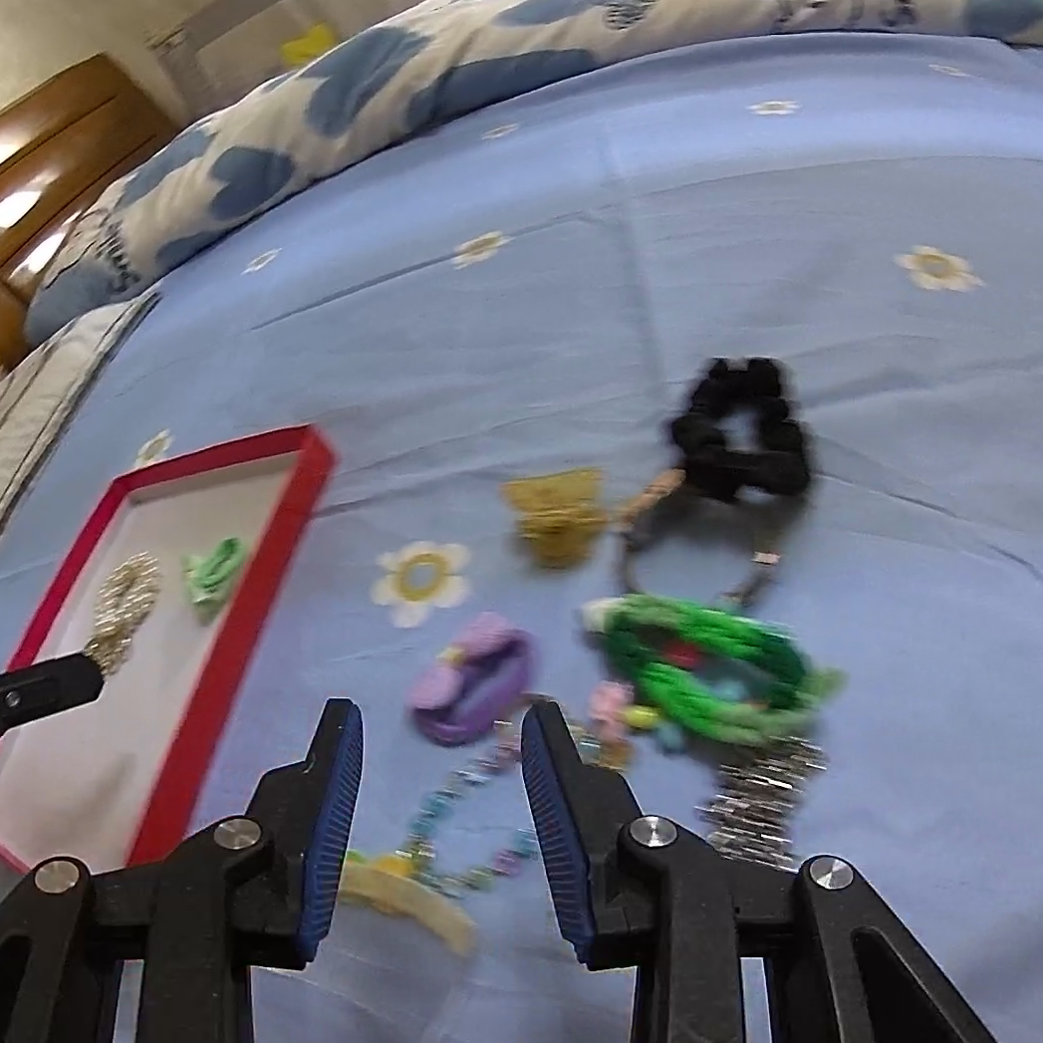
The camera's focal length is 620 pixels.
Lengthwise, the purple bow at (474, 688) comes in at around 54mm.
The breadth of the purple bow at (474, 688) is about 34mm.
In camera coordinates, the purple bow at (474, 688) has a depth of 222mm.
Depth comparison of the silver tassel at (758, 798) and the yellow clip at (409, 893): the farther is the yellow clip.
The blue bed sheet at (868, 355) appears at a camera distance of 225mm.
